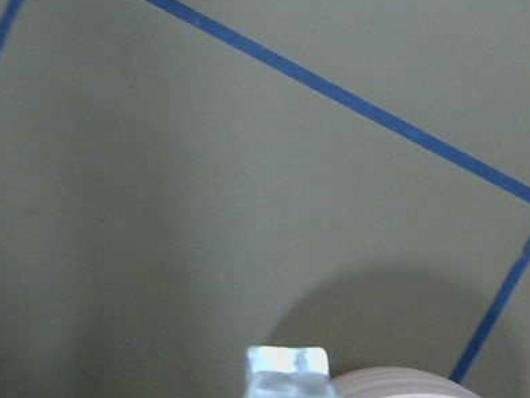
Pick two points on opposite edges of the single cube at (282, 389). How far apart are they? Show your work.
Real size: about 2.3 cm
Edge pixels: (245, 389), (334, 389)
Apparent size = 334 - 245 = 89 px
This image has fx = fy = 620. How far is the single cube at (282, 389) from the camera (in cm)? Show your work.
Distance = focal length * real size / apparent size = 620 * 2.3 / 89 = 16.0 cm
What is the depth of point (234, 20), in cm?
42.6
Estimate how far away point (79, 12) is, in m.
0.419
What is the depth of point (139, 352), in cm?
45.1
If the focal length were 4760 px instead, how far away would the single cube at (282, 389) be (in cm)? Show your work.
Distance = focal length * real size / apparent size = 4760 * 2.3 / 89 = 123.0 cm
